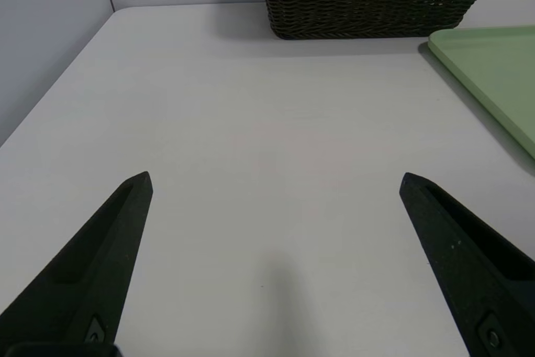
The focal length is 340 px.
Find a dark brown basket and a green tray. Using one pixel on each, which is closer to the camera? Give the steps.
Dark brown basket: pixel (366, 18), depth: about 41.0 cm
Green tray: pixel (517, 78), depth: about 34.1 cm
Depths: 34.1 < 41.0
Closer: green tray
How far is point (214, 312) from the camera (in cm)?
18.3
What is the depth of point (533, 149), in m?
0.252
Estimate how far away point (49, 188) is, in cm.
25.7
